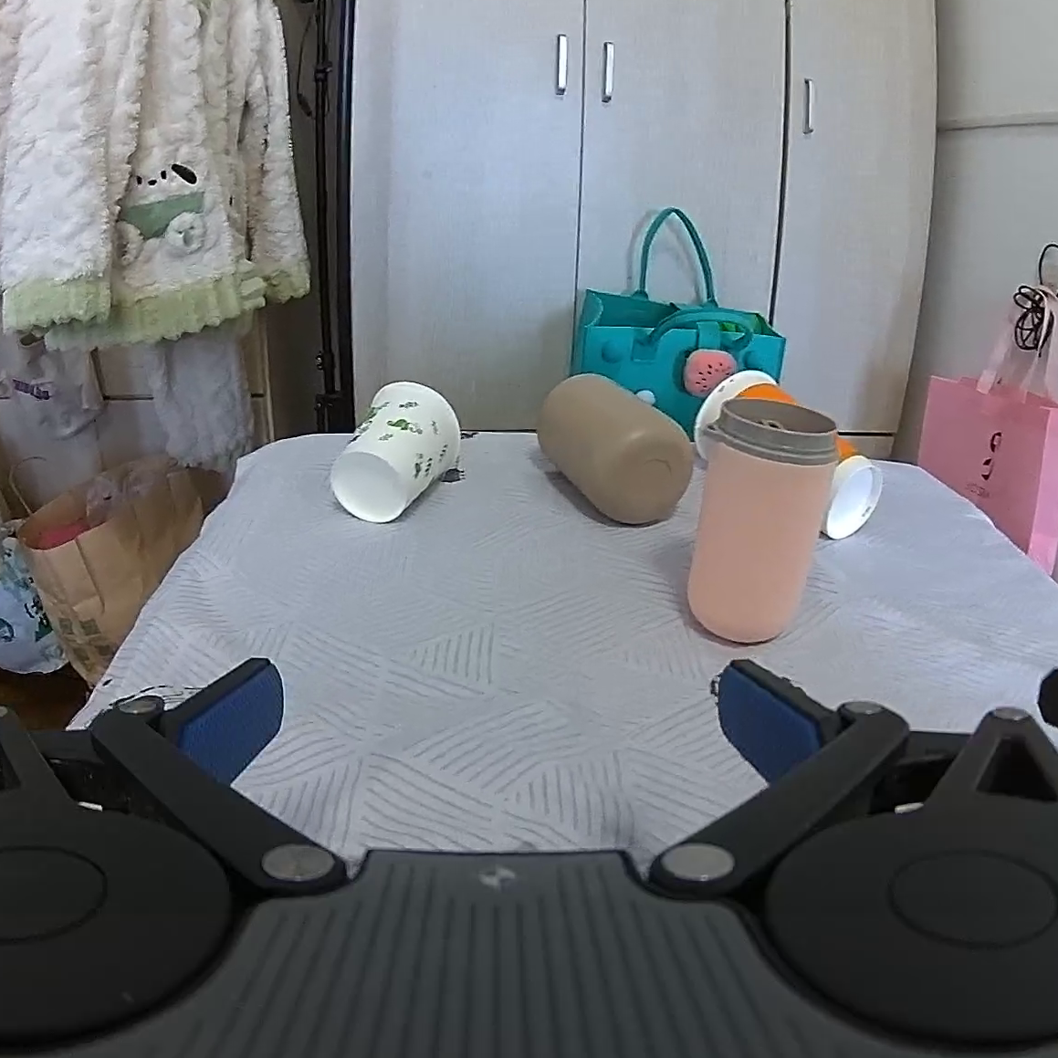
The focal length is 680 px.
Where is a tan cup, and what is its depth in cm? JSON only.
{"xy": [613, 459], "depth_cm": 40.2}
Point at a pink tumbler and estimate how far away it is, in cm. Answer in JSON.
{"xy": [755, 528], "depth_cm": 29.0}
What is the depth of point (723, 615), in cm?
31.6
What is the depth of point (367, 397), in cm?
104.8
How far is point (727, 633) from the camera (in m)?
0.32
